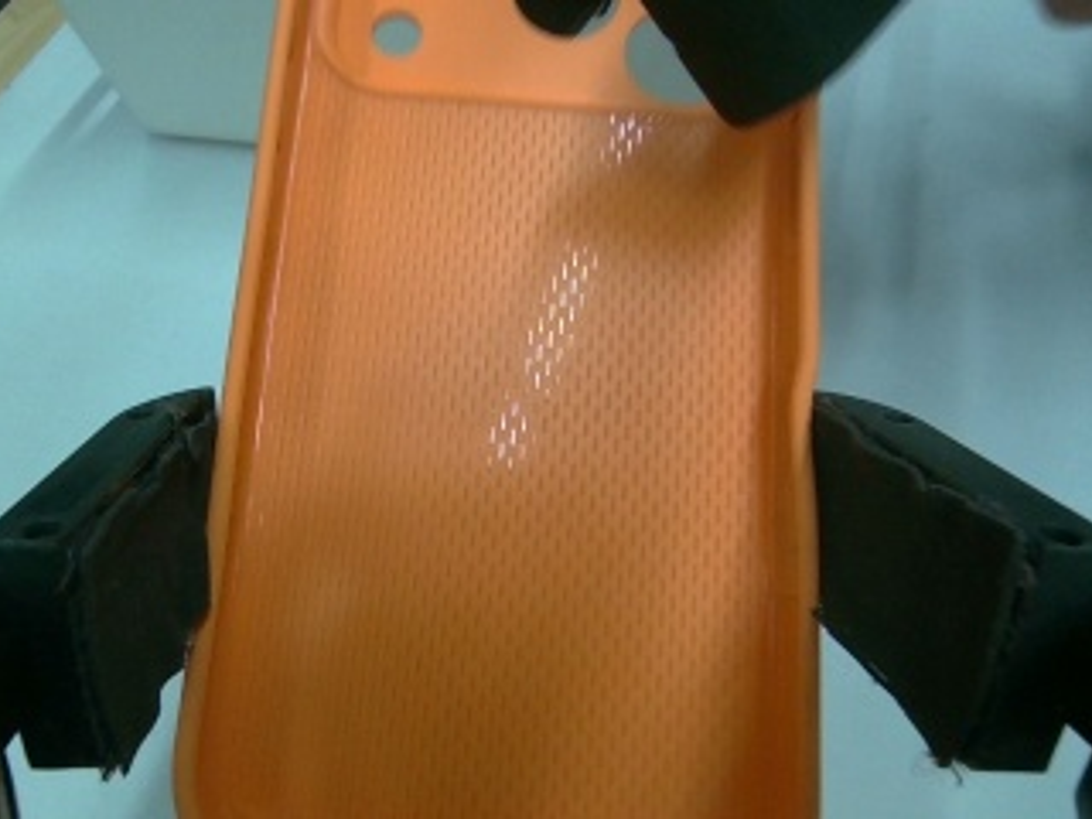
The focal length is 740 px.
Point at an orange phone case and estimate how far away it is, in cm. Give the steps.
Pixel: (510, 639)
Edges: (226, 409), (807, 409)
Span in pixels = 807 − 226 = 581 px
True span ≈ 6.9 cm
Depth = focal length × true span ÷ span in pixels = 740 × 6.9 ÷ 581 = 8.8 cm
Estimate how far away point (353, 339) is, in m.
0.10
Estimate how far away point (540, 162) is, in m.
0.10
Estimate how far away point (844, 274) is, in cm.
23.4
